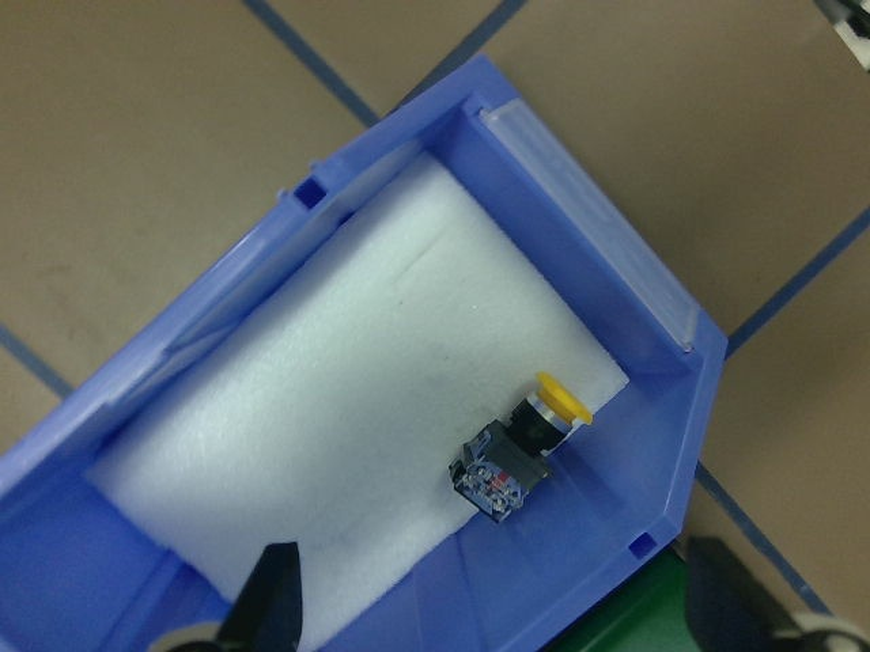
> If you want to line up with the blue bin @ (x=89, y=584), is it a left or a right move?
For the blue bin @ (x=89, y=584), it's left.
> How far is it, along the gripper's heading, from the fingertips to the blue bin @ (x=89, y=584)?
122mm along the approach axis.
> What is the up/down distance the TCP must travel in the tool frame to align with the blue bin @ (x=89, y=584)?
I'd say 74mm down.
